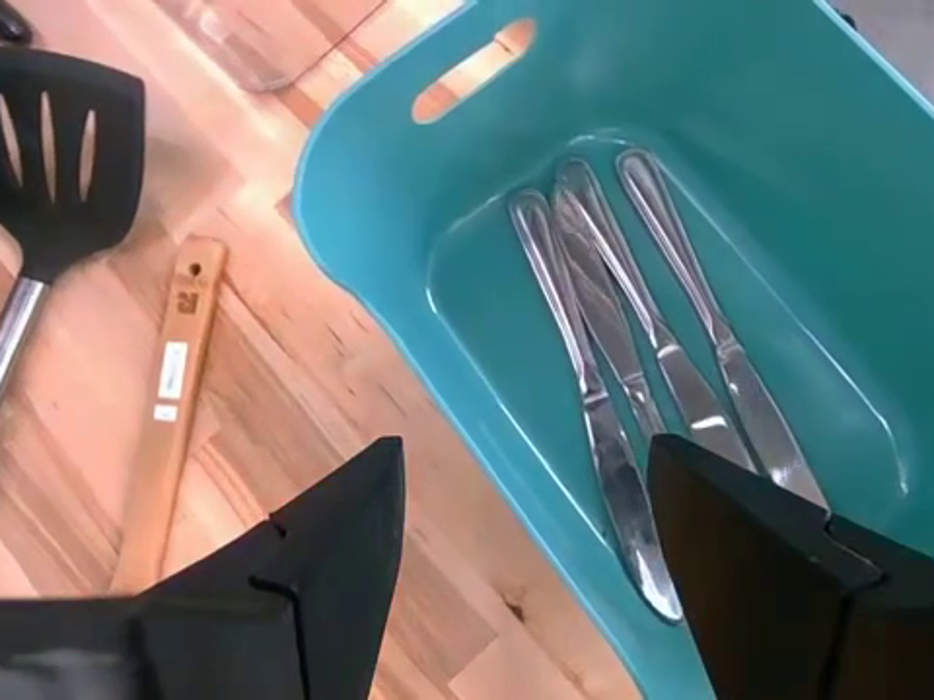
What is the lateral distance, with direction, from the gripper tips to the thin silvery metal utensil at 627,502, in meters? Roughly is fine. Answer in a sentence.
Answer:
The lateral offset of the thin silvery metal utensil at 627,502 from the gripper fingertips is 0.06 m to the right.
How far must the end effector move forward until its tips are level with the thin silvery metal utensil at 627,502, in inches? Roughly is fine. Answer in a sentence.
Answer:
Measured along the approach axis, the fingertips are short of the thin silvery metal utensil at 627,502 by 6 in.
